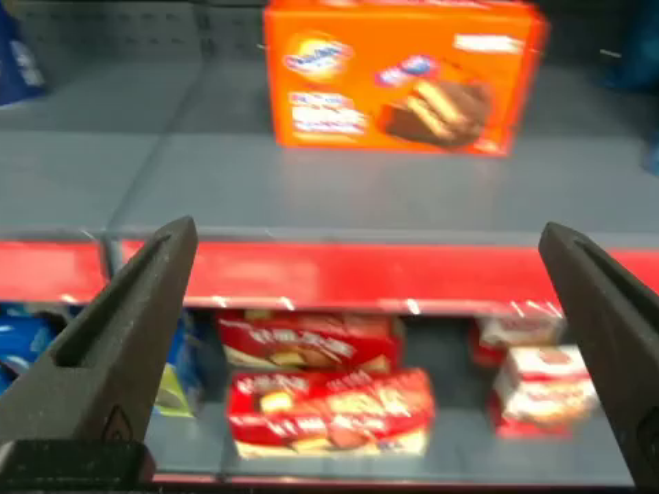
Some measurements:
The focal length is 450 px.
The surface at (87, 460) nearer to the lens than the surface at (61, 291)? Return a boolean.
true
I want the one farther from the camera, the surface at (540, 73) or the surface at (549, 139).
surface at (540, 73)
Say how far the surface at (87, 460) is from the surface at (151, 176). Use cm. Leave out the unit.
28.0
